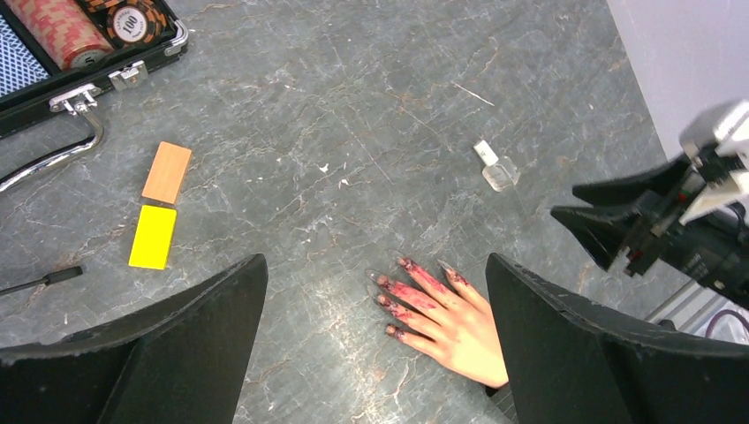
Query: In the camera's frame, with x right, y up, z backward, what is the (x, y, z) position of the small bottle in millimetres?
Result: (153, 49, -488)
